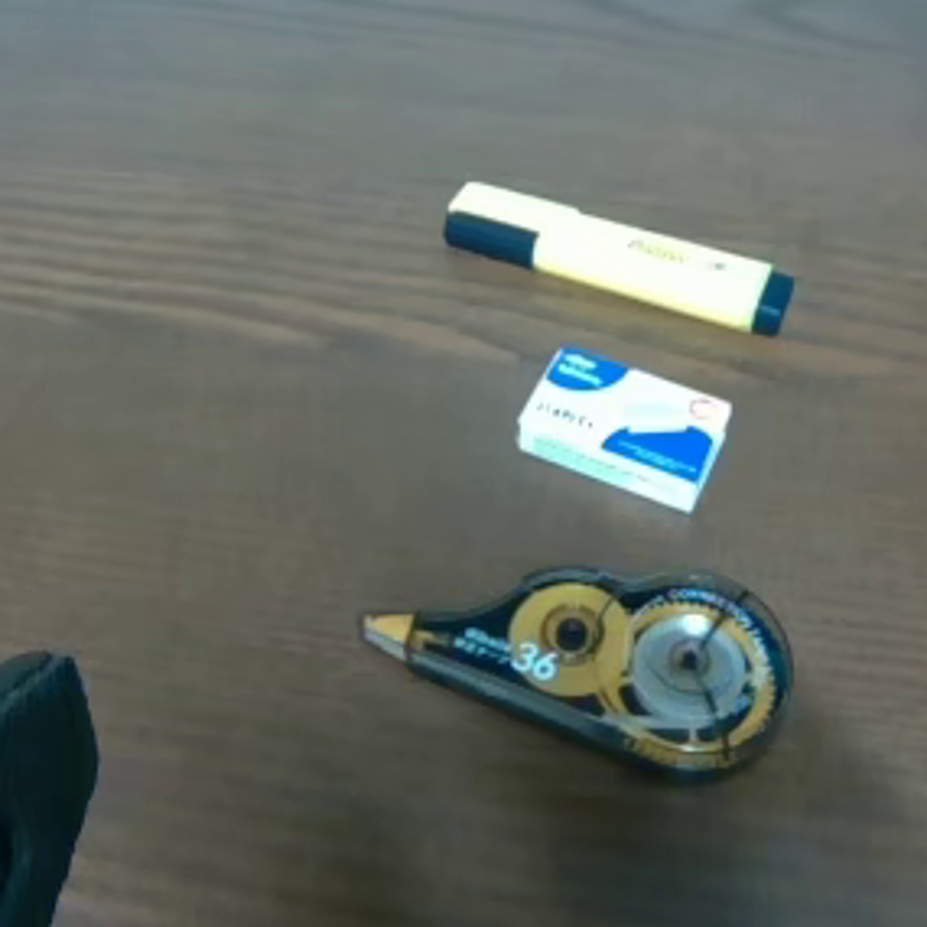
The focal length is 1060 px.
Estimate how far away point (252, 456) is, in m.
0.29
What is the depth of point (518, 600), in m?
0.26
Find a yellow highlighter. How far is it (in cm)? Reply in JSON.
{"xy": [505, 226], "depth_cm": 35.0}
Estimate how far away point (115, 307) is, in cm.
33.5
